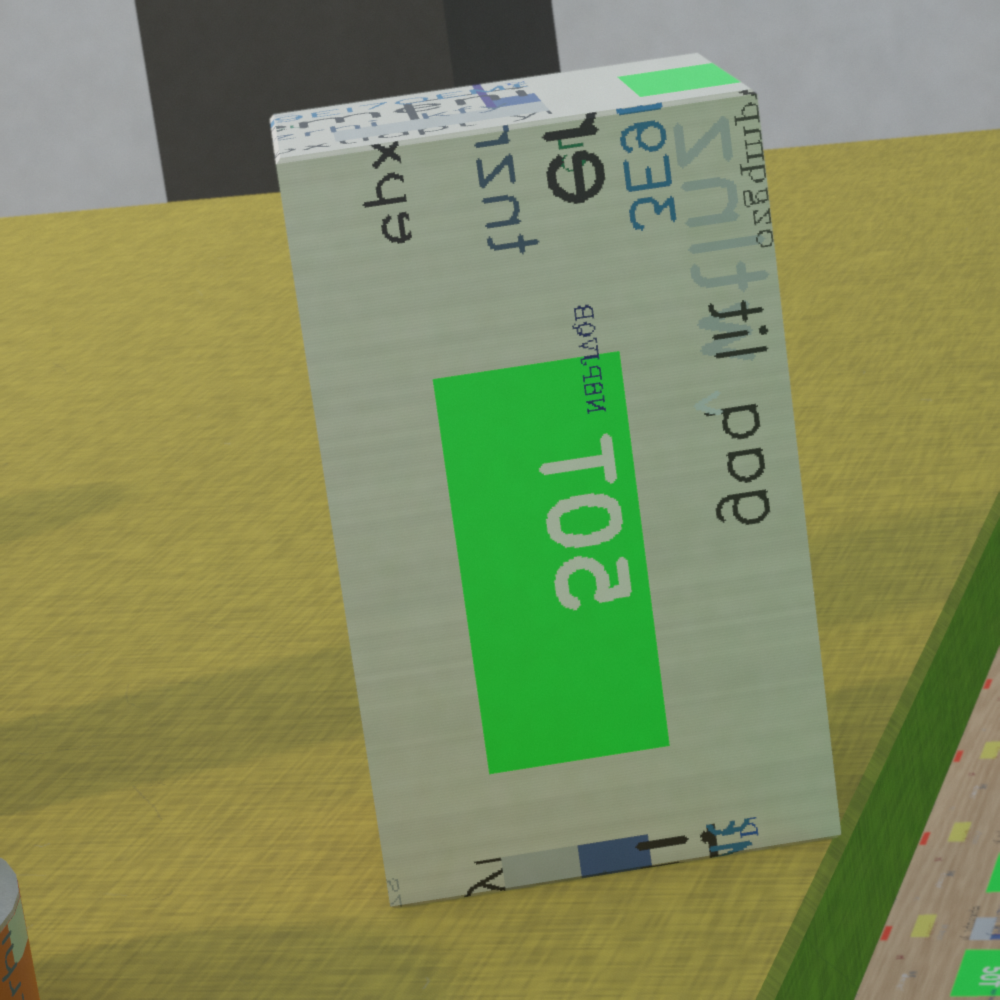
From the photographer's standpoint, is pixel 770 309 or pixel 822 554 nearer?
pixel 770 309

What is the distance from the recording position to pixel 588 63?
3536 millimetres

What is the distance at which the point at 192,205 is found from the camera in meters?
1.38

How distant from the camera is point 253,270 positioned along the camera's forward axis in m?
1.19

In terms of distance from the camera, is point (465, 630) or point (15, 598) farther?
point (15, 598)

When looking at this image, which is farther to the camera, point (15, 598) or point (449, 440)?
point (15, 598)

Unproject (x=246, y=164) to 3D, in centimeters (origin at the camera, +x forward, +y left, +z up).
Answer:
(193.3, 15.9, 21.0)

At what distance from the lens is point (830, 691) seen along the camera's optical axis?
0.62 metres

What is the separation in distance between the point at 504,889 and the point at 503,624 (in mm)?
48

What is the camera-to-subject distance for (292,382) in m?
0.98

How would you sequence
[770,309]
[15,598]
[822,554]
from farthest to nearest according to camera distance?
[15,598]
[822,554]
[770,309]

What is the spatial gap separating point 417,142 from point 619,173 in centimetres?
3.4

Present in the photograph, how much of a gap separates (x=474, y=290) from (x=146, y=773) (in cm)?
16.0

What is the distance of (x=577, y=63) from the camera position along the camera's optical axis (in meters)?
3.53

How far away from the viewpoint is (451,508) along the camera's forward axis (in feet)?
1.71

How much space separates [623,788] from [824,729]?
36 mm

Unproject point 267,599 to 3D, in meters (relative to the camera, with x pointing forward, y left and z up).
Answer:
(0.739, 0.056, -0.024)

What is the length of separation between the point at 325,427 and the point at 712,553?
7.0 centimetres

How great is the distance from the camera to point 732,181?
511 millimetres

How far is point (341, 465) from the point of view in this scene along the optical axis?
51.7 cm

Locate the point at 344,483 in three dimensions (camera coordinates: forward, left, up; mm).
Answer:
(518, 26, 3)

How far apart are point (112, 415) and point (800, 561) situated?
47.2 cm

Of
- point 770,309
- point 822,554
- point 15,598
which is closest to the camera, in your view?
point 770,309
